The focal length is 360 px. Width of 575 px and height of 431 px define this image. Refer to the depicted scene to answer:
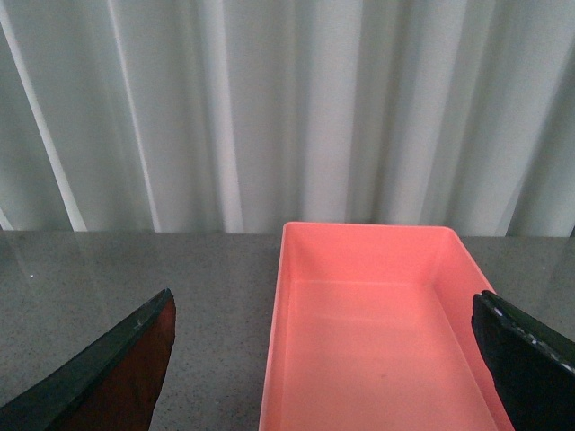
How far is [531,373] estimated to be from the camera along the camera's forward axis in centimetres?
7.8

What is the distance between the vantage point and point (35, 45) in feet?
1.71

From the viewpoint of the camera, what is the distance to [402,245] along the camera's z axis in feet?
1.71

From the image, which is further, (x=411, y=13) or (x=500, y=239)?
(x=500, y=239)

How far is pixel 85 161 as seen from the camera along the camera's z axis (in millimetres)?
638

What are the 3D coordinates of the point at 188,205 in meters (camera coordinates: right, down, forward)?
(-0.193, -0.028, 0.696)

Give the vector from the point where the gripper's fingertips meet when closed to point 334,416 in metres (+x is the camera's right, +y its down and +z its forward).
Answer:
(0.041, 0.183, 0.271)

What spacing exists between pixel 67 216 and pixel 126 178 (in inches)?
5.78

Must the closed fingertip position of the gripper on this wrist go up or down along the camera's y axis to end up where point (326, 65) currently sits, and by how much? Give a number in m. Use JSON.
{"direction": "up", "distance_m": 0.254}

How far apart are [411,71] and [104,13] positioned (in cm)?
45.8

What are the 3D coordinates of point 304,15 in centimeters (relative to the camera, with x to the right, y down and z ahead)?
(2.4, -29.6, 51.5)

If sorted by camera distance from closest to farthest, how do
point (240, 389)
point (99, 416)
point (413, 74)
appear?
point (99, 416) < point (240, 389) < point (413, 74)

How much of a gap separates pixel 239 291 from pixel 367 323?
194 millimetres

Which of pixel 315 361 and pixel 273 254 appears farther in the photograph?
pixel 273 254

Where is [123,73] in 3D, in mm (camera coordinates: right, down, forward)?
(-249, -223, 539)

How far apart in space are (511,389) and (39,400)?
0.10 meters

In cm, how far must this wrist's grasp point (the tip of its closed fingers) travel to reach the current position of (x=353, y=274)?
46.6

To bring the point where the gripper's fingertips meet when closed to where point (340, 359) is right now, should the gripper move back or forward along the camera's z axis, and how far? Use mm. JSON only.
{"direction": "forward", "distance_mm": 332}

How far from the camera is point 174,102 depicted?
0.59 metres

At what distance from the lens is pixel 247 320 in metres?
0.49

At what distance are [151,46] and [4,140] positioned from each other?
323 mm

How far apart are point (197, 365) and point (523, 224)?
2.136ft

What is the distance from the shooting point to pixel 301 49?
542 millimetres

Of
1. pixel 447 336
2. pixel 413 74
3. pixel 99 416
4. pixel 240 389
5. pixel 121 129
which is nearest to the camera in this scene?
pixel 99 416

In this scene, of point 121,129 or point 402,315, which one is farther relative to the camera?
point 121,129

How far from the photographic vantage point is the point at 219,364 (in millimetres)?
430

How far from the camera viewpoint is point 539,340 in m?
0.08
